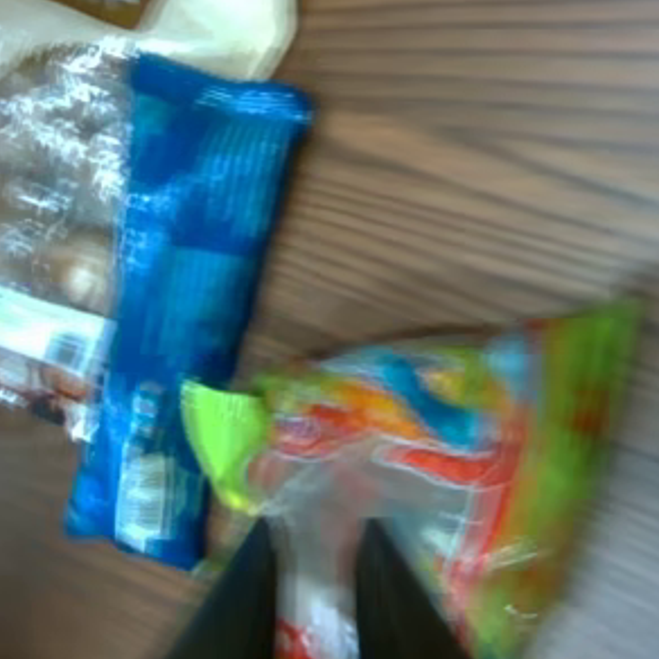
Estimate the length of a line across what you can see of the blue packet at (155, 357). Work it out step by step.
True span: about 17.2 cm
Edges: (110, 538), (224, 80)
Apparent span = sqrt((224 - 110)^2 + (538 - 80)^2) = 472 px
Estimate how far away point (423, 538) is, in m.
0.191
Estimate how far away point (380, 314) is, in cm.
23.6
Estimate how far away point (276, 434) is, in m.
0.208
